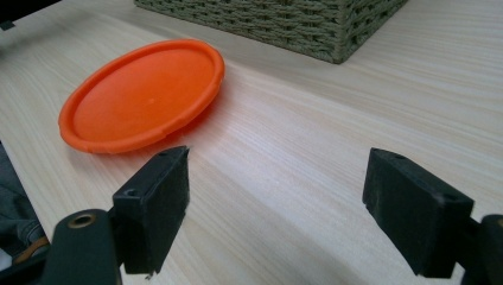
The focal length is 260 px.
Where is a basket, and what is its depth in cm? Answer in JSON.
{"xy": [322, 29], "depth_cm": 21.7}
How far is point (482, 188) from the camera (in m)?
0.139
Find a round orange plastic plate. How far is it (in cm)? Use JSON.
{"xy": [141, 97], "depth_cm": 24.5}
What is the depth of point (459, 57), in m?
0.205
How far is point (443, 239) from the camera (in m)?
0.065
